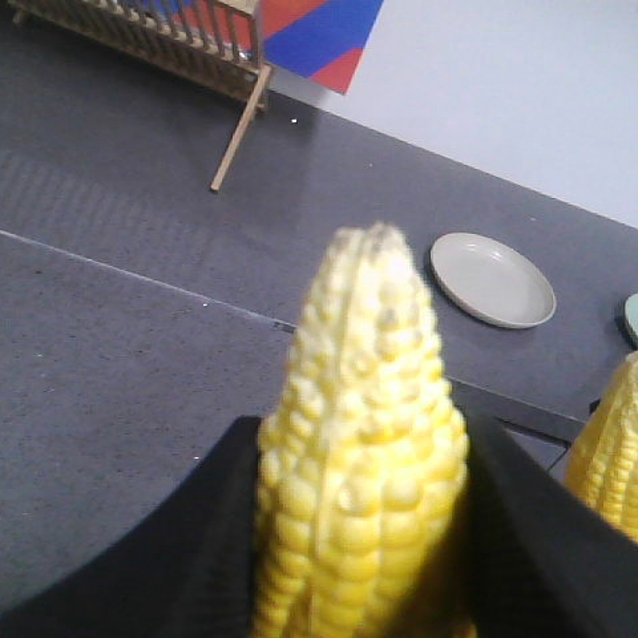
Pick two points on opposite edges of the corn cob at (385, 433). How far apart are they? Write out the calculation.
Real size ≈ 3.2 cm
Edges: (261, 428), (467, 437)
Apparent size = √((467 - 261)² + (437 - 428)²) = 206 px
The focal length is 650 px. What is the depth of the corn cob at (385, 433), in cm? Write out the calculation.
Depth = focal length × real size / apparent size = 650 × 3.2 / 206 = 10.1 cm
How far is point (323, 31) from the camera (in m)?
1.02
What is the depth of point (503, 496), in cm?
8.6
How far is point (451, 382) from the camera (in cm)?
79.4
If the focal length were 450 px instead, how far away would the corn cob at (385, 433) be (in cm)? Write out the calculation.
Depth = focal length × real size / apparent size = 450 × 3.2 / 206 = 7.0 cm
